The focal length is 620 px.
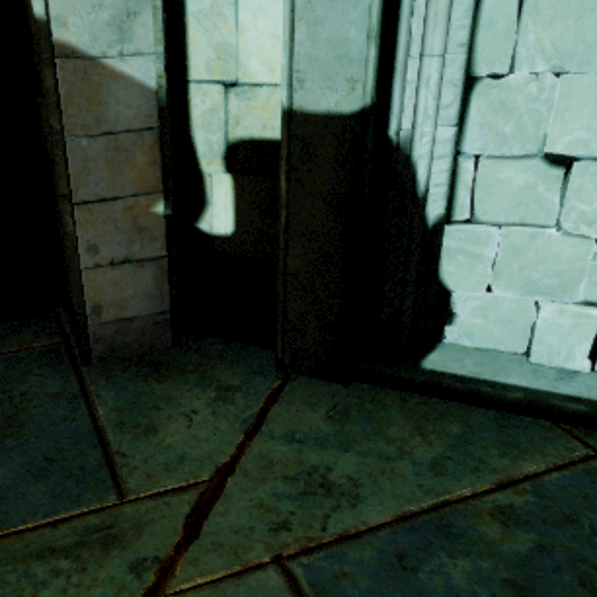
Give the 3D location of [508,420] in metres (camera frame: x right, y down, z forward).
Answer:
(1.35, 0.82, 4.61)

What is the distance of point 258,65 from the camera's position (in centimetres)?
439

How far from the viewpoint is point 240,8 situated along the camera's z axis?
4.26m

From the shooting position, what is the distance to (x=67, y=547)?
3.23m

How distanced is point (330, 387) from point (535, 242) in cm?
175

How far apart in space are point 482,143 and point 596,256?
1.09 meters

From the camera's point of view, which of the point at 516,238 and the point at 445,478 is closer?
the point at 445,478

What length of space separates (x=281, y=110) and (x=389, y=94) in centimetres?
71

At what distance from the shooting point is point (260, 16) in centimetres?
425

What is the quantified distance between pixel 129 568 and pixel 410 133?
320 centimetres

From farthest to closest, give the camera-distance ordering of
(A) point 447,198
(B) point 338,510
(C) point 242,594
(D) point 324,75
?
(A) point 447,198, (D) point 324,75, (B) point 338,510, (C) point 242,594

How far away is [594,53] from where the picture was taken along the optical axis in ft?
14.1

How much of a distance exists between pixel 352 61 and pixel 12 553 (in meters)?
3.46

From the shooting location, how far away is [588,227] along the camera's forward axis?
4698 mm

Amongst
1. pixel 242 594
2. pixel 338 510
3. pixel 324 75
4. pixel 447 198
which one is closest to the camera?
pixel 242 594

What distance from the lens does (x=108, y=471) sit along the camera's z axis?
3803 mm

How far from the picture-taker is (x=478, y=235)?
487cm

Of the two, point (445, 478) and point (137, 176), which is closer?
point (445, 478)

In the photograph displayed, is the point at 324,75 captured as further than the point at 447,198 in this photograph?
No

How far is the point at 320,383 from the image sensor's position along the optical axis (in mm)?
4886

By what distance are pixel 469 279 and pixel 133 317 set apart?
2598mm

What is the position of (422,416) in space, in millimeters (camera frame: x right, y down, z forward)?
(798, 814, 4583)

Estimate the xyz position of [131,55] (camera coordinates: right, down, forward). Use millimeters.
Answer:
(-1167, -1682, 4168)
